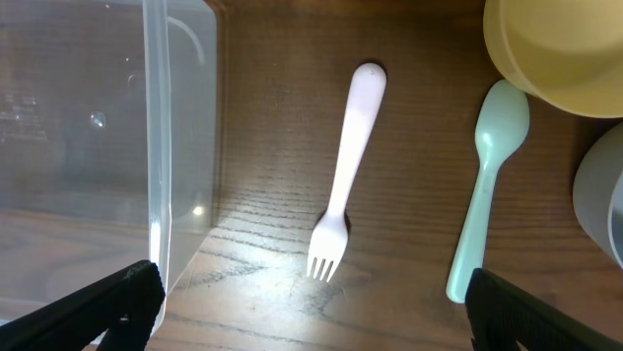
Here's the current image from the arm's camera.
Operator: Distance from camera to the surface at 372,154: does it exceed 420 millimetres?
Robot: Nope.
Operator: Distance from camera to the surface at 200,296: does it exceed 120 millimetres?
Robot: Yep.
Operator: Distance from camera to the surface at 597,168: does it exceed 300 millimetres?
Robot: Nope.
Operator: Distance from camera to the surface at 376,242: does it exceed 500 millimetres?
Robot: Nope.
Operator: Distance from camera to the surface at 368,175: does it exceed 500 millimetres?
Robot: Nope.
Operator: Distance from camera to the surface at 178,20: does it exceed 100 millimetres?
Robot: Yep.
